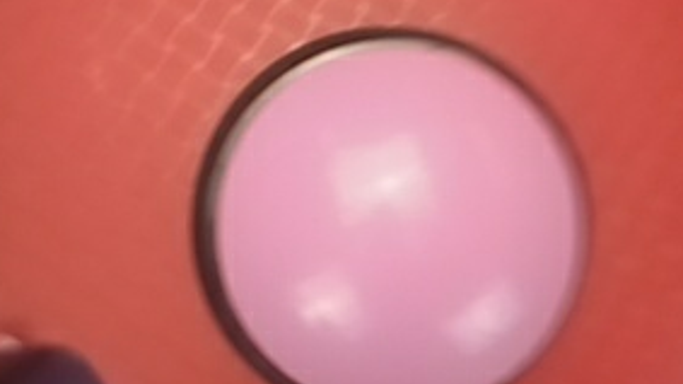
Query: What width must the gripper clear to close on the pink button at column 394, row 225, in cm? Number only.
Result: 7.3
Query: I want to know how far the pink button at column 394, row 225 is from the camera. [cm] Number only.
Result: 15.1
